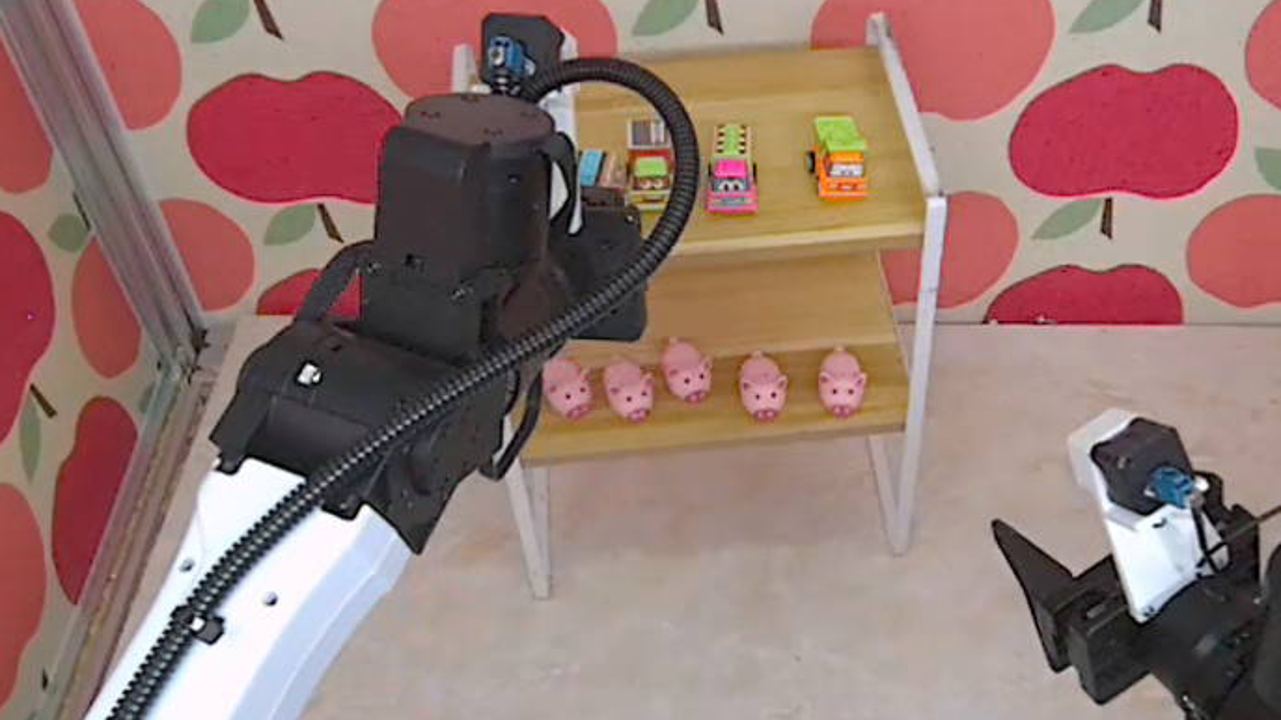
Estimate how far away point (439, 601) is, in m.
1.054
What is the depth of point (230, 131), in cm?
110.3
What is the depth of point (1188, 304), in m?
1.267
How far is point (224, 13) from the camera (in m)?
1.035
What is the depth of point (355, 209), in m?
1.159
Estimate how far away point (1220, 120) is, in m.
1.115
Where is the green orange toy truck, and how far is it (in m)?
(838, 163), 0.834 m
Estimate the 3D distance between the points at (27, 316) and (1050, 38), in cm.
83.5
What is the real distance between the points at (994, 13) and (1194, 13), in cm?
15.3
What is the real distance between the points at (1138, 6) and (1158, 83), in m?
0.070
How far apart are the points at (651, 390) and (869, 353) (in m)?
0.162
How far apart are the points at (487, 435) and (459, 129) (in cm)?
11.3
